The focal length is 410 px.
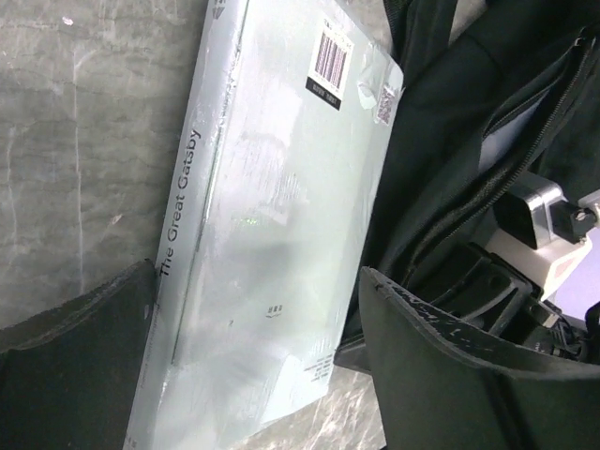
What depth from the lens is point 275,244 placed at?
0.180 metres

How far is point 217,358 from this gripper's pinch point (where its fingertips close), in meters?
0.044

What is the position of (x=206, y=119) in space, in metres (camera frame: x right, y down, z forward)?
(-0.033, -0.037, 0.142)

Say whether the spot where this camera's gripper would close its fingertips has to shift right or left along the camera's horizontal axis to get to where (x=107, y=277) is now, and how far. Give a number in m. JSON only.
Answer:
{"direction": "left", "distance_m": 0.068}

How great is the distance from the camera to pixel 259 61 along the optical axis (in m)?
0.149

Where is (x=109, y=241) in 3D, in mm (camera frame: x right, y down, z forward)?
(-81, 7, 166)

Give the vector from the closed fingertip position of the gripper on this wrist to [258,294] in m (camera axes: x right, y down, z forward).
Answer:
(-0.004, 0.012, 0.029)

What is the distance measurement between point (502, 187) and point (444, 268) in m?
0.076

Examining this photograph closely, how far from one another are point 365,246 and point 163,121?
0.149m

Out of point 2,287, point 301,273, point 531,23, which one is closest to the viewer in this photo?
point 2,287

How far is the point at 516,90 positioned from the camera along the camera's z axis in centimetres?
24.5

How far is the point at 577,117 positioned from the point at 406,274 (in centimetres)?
20.3

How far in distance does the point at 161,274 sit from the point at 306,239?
0.078 m

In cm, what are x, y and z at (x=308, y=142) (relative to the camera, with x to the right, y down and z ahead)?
(0.4, -3.7, 18.6)

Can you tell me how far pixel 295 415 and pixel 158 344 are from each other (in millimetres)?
168

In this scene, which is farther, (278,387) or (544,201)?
(544,201)

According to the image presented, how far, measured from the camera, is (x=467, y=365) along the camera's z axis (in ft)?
0.221

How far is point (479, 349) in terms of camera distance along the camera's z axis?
77 mm

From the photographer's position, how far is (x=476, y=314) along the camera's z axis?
0.860 feet

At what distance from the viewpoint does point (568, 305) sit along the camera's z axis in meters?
0.755

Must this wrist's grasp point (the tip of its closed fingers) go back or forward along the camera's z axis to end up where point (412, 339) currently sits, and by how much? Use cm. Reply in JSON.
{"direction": "back", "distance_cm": 5.5}

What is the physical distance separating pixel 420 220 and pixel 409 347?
0.507ft

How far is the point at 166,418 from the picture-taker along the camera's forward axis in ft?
0.483

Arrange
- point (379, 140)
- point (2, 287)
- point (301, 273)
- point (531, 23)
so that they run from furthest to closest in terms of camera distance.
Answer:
point (531, 23) → point (379, 140) → point (301, 273) → point (2, 287)

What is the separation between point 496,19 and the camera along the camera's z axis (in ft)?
1.074

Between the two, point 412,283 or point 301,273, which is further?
point 412,283

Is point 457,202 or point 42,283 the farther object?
point 457,202
